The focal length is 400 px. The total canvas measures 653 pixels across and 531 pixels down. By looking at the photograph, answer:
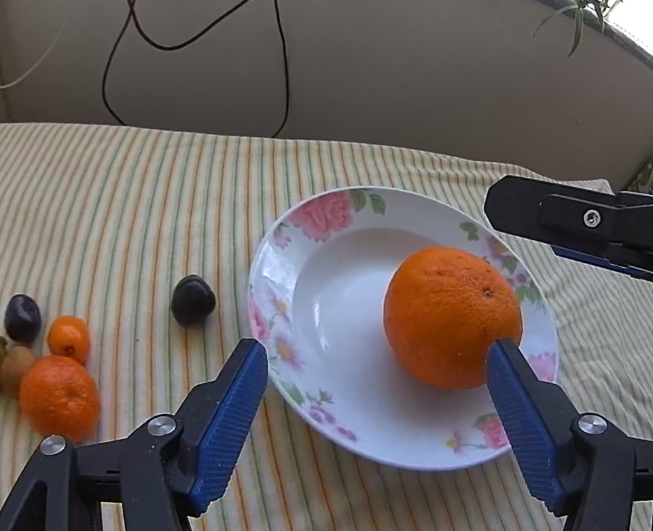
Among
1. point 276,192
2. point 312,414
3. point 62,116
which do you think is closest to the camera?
point 312,414

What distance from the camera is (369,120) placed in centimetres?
54.0

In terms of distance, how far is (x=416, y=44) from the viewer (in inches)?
17.68

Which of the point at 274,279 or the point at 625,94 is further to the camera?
the point at 625,94

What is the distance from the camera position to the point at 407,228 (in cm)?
26.1

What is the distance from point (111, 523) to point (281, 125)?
1.636 ft

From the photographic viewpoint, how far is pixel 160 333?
0.653 ft

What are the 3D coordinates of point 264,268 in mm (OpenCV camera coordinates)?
(-31, 2, 201)

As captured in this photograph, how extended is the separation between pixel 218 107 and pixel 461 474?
48.8 cm

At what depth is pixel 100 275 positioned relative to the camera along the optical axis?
20.9cm

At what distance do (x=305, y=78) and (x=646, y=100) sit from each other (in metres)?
0.625

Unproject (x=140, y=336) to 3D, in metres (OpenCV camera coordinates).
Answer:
(-0.099, 0.038, 0.195)

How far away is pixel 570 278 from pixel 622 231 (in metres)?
0.253

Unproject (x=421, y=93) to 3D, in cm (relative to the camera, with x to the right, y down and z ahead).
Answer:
(12.8, -23.8, 50.9)

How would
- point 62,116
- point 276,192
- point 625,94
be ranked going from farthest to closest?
point 625,94, point 62,116, point 276,192

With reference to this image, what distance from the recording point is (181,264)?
0.228 m

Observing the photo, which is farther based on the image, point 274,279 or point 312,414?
point 274,279

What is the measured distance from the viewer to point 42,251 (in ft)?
0.681

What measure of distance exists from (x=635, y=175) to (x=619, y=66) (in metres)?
0.321

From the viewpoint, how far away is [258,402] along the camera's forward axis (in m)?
0.110

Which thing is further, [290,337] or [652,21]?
[652,21]

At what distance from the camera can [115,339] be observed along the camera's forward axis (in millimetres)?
190

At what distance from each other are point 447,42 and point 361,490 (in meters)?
0.506
